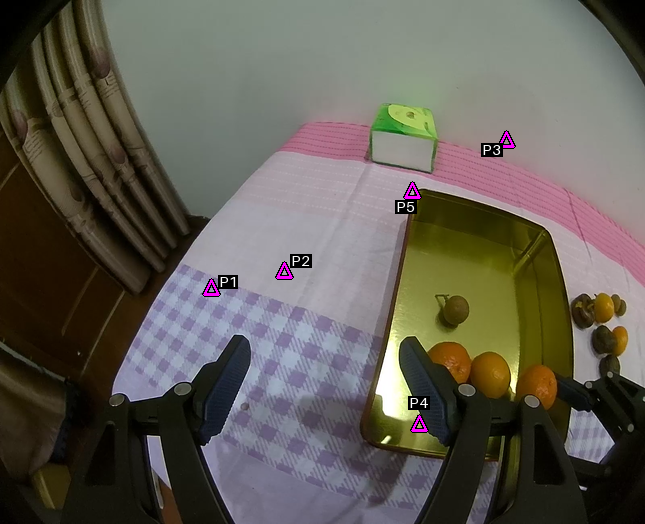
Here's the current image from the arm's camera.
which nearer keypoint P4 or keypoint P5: Keypoint P4.
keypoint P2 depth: 24.7 cm.
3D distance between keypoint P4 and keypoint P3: 47.1 cm.
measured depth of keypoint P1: 24.4 cm.
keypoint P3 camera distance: 31.0 cm.
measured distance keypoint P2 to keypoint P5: 20.1 cm.
